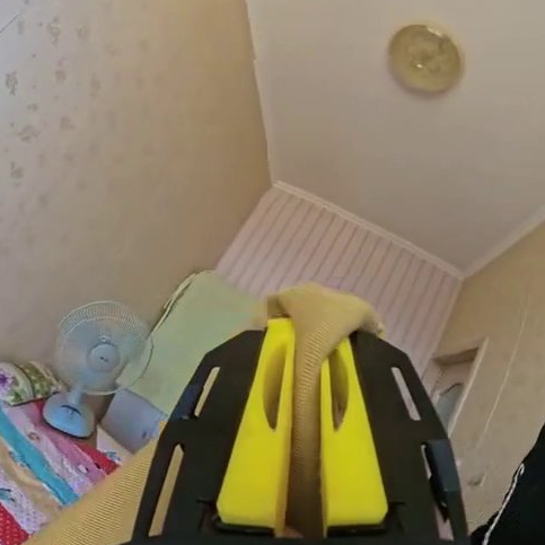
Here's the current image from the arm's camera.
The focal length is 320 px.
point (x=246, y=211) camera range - 289.0 centimetres
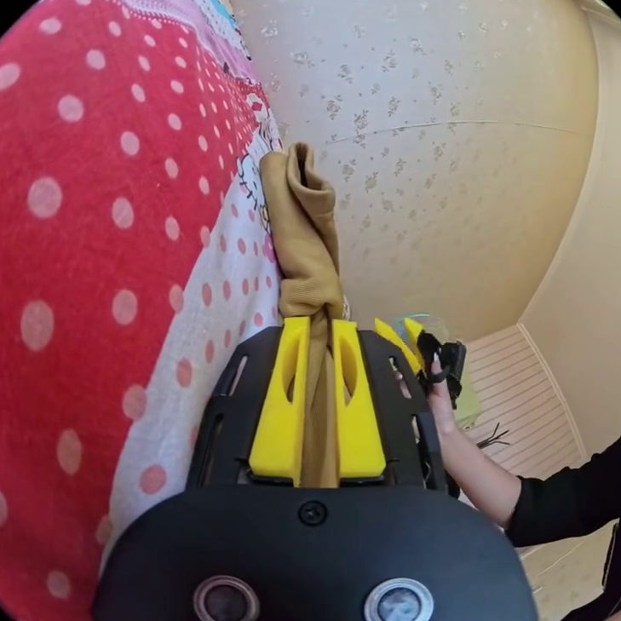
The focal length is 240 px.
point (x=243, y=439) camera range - 6.6 centimetres
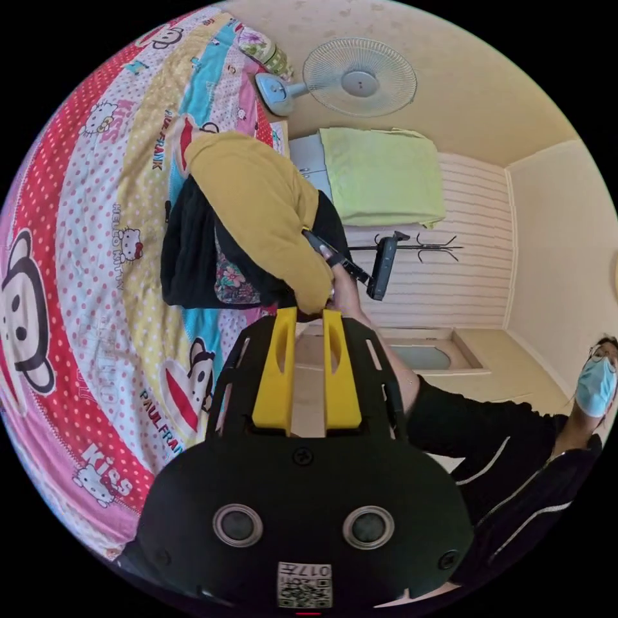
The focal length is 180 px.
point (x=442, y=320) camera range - 189.1 centimetres
